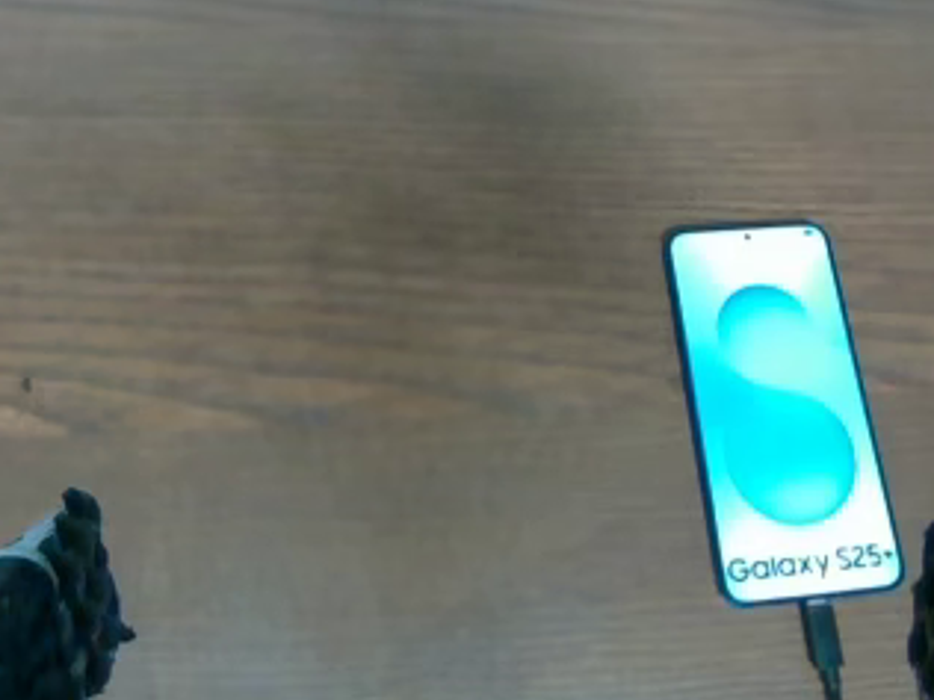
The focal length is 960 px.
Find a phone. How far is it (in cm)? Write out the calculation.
Pixel: (802, 533)
Opposite edges: (750, 224), (814, 594)
Apparent size = √((814 − 750)² + (594 − 224)²) = 375 px
True size ≈ 15.6 cm
Depth = focal length × true size ÷ apparent size = 960 × 15.6 ÷ 375 = 39.9 cm
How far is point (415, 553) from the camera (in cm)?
36.6
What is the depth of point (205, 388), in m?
0.382
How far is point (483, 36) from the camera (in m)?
0.461
